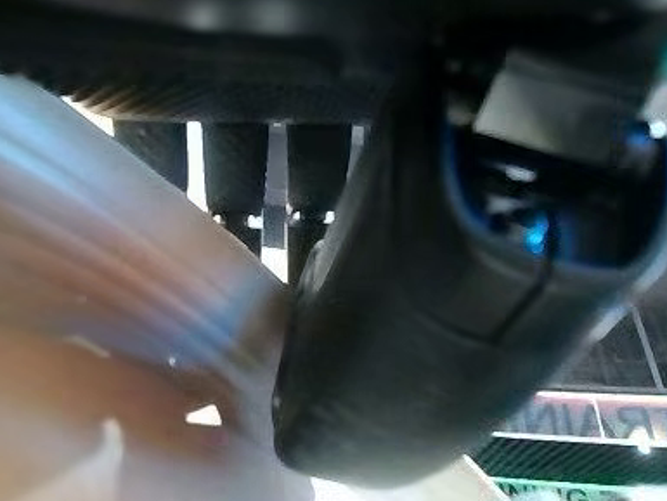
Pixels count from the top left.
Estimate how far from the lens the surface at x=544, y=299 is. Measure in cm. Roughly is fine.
Roughly 5 cm.

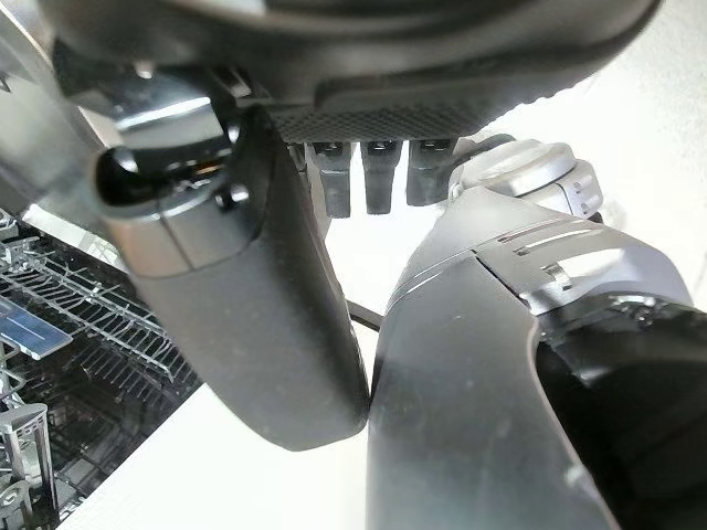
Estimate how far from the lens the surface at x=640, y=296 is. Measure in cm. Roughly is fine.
Roughly 9 cm.

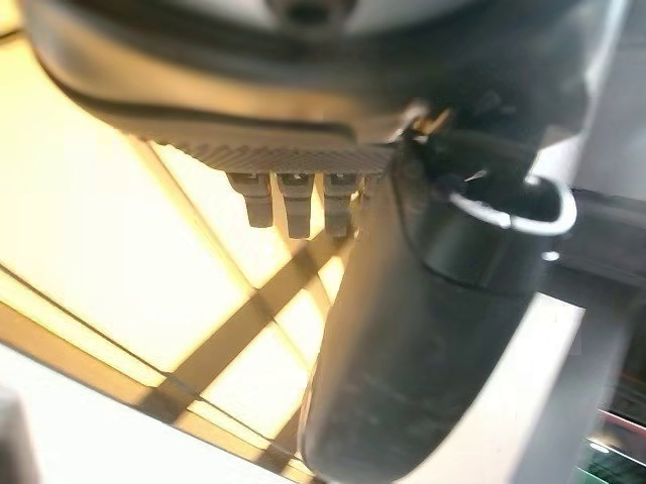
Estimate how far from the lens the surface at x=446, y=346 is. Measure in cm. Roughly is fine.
Roughly 5 cm.

